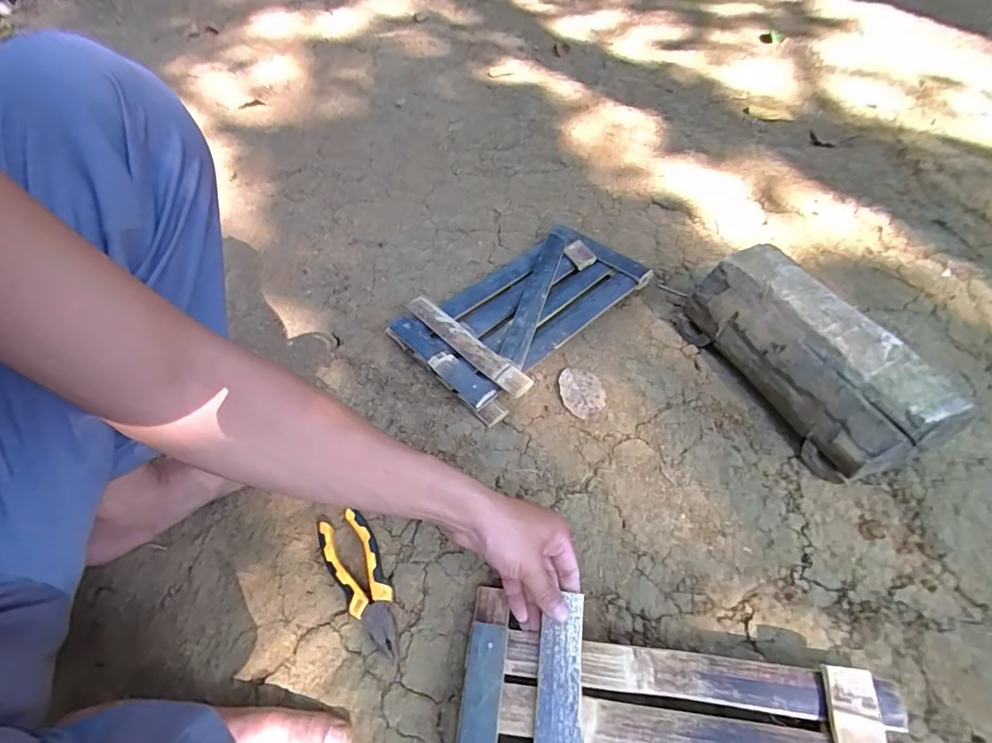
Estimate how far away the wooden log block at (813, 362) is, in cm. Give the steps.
Opposite edges: (700, 280), (918, 456)
True size across the view ≈ 33.6 cm
Apparent size = √((918 − 700)² + (456 − 280)²) = 280 px
Focal length ≈ 480 px
Depth = focal length × true size / apparent size = 480 × 33.6 / 280 = 57.6 cm
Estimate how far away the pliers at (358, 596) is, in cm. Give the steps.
Opposite edges: (344, 511), (395, 659)
True size across the view ≈ 15.3 cm
Apparent size = √((395 − 344)² + (659 − 511)²) = 157 px
Depth = focal length × true size / apparent size = 480 × 15.3 / 157 = 46.8 cm
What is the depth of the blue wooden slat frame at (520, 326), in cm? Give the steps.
Opposite edges: (439, 382), (591, 240)
True size across the view ≈ 30.6 cm
Apparent size = √((591 − 439)² + (382 − 240)²) = 208 px
Depth = focal length × true size / apparent size = 480 × 30.6 / 208 = 70.6 cm
